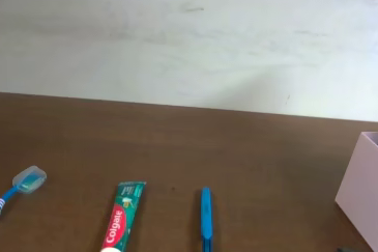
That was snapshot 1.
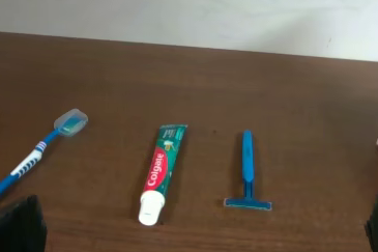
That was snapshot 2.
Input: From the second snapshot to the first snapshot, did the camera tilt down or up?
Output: Up
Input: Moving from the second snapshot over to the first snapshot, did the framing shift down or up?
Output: Up
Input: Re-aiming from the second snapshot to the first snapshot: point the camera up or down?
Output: Up
